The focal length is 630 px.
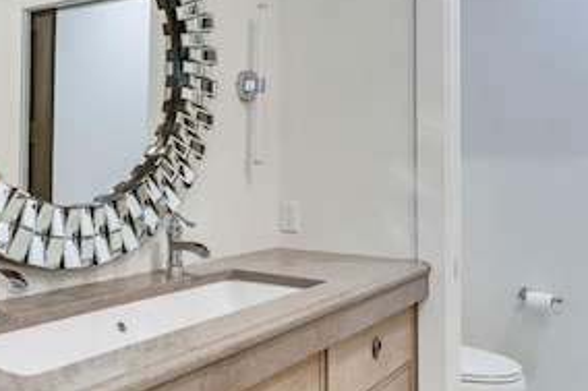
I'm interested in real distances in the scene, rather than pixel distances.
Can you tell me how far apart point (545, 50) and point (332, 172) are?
1266mm

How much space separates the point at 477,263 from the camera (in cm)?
305

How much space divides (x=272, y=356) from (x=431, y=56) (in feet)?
3.85

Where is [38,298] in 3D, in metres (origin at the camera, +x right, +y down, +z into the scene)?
(-0.58, 0.23, 1.38)

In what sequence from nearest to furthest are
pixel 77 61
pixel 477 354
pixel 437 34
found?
pixel 77 61, pixel 437 34, pixel 477 354

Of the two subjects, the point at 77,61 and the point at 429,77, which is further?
the point at 429,77

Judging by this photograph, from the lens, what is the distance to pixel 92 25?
5.24ft

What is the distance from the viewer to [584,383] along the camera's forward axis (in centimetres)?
288

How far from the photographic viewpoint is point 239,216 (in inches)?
84.8

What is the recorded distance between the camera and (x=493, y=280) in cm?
302

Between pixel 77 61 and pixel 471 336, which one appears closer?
pixel 77 61

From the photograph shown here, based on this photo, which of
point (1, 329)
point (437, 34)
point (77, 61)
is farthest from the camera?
point (437, 34)

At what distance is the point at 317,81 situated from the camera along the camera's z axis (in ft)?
7.41

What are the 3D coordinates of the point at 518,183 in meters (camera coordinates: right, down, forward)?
(0.97, -0.06, 2.96)

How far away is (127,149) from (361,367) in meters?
0.85

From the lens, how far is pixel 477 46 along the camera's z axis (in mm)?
3024

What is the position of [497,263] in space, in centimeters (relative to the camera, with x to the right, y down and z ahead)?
(89, 30, 302)

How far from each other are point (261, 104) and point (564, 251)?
5.01ft

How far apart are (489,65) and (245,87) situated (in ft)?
4.53

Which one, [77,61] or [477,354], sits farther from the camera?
[477,354]

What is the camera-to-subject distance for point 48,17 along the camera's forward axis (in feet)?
4.77

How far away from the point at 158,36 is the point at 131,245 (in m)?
0.62

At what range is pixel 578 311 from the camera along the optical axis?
289 centimetres
